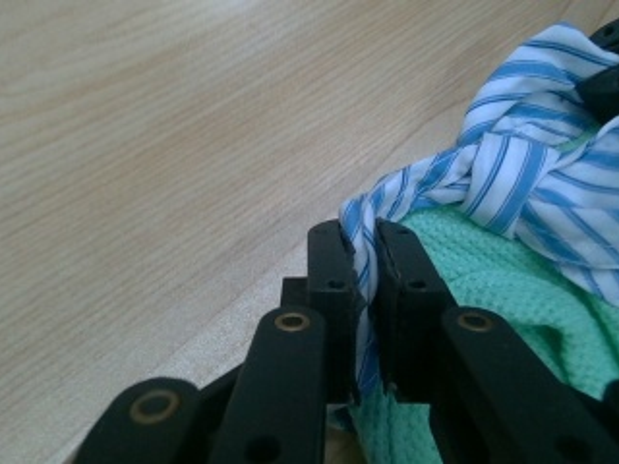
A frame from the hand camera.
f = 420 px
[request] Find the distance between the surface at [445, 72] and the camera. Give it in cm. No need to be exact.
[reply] 15
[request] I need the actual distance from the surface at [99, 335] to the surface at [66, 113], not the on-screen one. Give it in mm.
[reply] 72
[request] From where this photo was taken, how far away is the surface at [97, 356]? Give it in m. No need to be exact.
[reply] 0.11
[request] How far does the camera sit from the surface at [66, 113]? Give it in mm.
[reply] 133
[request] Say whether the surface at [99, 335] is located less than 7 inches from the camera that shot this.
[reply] Yes.
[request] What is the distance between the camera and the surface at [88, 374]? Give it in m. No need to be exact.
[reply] 0.11
